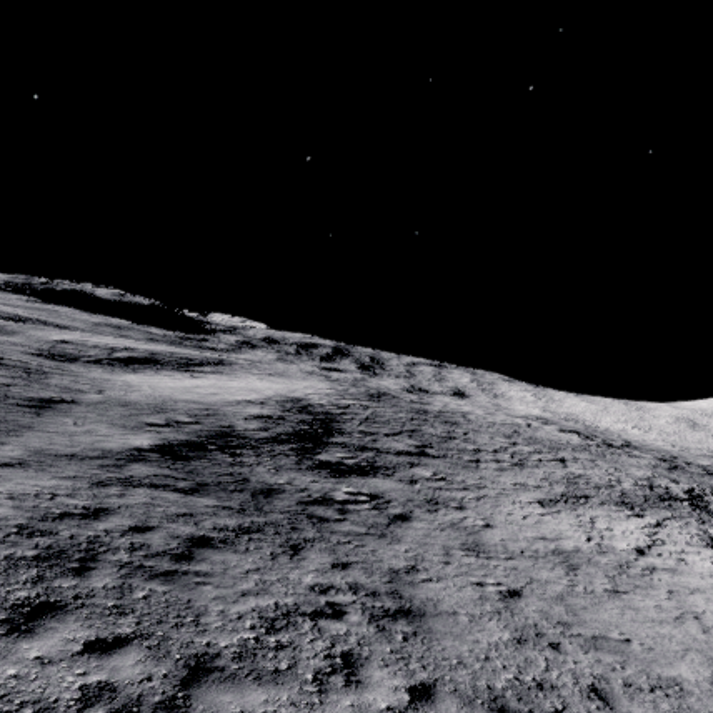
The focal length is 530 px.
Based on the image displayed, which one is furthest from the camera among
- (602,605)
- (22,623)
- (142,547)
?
(602,605)

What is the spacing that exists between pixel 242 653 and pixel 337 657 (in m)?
1.41

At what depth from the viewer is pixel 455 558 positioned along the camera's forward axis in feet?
44.8

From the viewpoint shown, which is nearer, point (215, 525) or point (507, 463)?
point (215, 525)

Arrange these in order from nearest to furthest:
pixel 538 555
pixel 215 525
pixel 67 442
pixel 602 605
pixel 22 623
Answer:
pixel 22 623, pixel 215 525, pixel 602 605, pixel 67 442, pixel 538 555

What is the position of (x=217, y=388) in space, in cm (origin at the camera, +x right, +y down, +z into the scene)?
(-872, 210, 3204)

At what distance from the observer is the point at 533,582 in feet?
43.8

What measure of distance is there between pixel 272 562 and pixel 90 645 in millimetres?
4640

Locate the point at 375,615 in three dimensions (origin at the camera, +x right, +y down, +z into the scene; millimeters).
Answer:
(275, 4476, 9176)

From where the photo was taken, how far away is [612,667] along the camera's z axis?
974 centimetres

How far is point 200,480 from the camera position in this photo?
14494mm

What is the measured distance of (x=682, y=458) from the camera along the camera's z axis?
47.5 meters

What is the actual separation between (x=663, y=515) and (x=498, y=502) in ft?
29.6

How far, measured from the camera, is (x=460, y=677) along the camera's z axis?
26.0 feet

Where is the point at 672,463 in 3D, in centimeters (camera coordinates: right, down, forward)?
(2258, 797, 4161)

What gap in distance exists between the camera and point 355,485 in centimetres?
1828

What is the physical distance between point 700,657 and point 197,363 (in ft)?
128

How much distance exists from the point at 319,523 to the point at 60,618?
7992mm

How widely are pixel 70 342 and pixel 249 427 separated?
88.0 ft

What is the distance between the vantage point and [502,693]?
782cm

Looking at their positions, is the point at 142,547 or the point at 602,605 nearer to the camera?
the point at 142,547

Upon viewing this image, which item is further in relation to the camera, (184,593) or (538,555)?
(538,555)

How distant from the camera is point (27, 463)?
11.8m
